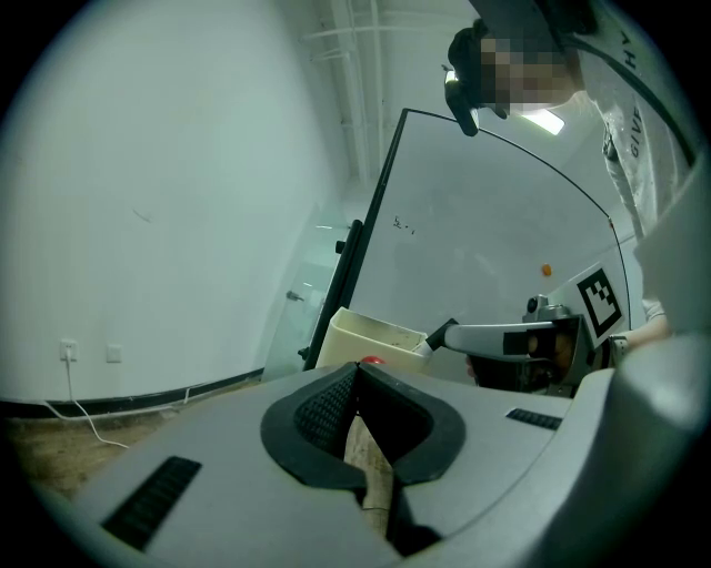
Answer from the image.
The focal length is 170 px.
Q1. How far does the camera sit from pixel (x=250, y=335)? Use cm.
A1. about 150.3 cm

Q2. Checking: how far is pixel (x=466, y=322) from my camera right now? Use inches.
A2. about 10.6 in

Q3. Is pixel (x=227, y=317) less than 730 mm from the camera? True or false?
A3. false

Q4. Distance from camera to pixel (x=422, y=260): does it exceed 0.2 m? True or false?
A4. true

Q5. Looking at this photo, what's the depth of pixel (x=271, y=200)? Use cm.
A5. about 137.5 cm

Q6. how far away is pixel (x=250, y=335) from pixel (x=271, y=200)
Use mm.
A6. about 1344 mm

